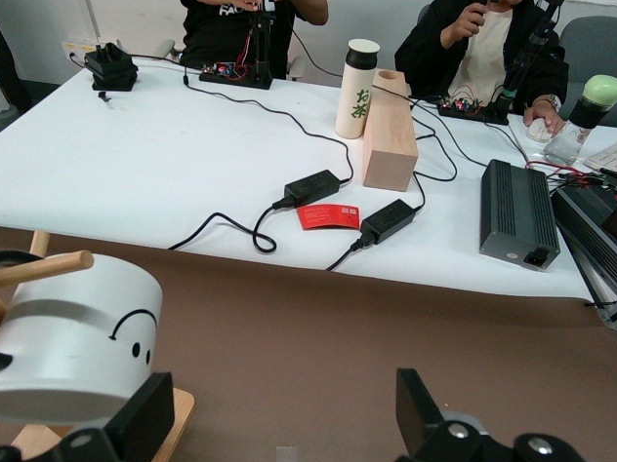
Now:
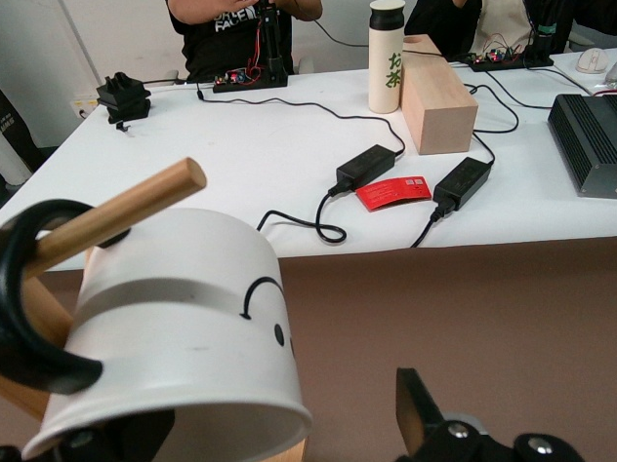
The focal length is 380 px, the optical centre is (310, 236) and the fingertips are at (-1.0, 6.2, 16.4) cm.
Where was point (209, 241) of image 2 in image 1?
[105, 279]
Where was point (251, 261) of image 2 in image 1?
[132, 298]
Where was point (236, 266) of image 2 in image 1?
[119, 300]
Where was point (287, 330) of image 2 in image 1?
[148, 345]
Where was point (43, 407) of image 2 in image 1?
out of view
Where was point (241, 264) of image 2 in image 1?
[123, 299]
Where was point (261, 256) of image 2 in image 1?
[141, 294]
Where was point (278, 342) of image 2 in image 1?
[133, 355]
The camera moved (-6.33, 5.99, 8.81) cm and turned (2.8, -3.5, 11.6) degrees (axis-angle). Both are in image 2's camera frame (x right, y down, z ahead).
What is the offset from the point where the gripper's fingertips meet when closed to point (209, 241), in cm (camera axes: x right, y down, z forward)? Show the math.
Same point in image 1: (105, 279)
Lens distortion: small
Without the rotation = (105, 279) rotated by (-2.8, 3.5, -11.6) degrees = (146, 334)
Shift in y = 334 - 241 = 93 px
Pixels from centre = 334 - 236 = 98 px
Depth = (focal length * move down - pixels from centre * move ahead) / shift = (380 * 5.99 - 98 * 8.81) / 93 = (2276.2 - 863.38) / 93 = 1412.82 / 93 = 15.2 cm
Right of the camera = (x - centre x) * depth / focal length = (209 - 310) * 15.2 / 380 = -4.0 cm
Down from the camera = (y - centre y) * depth / focal length = (241 - 236) * 15.2 / 380 = 0.2 cm
From the fingertips = (right, down, depth) - fingertips = (-4.0, 0.2, 15.2) - (-1.0, 6.2, 16.4) = (-3.0, -6.0, -1.2) cm
If I closed now, would that point be between the fingertips? no
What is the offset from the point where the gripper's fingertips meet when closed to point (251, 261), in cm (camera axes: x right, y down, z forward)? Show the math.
Same point in image 1: (132, 298)
Lens distortion: small
Without the rotation = (132, 298) rotated by (-2.8, 3.5, -11.6) degrees = (175, 347)
Shift in y = 347 - 261 = 86 px
Pixels from centre = 347 - 236 = 111 px
Depth = (focal length * move down - pixels from centre * move ahead) / shift = (380 * 5.99 - 111 * 8.81) / 86 = (2276.2 - 977.91) / 86 = 1298.29 / 86 = 15.1 cm
Right of the camera = (x - centre x) * depth / focal length = (251 - 310) * 15.1 / 380 = -2.3 cm
Down from the camera = (y - centre y) * depth / focal length = (261 - 236) * 15.1 / 380 = 1.0 cm
From the fingertips = (right, down, depth) - fingertips = (-2.3, 1.0, 15.1) - (-1.0, 6.2, 16.4) = (-1.3, -5.2, -1.3) cm
If I closed now, would that point be between the fingertips? no
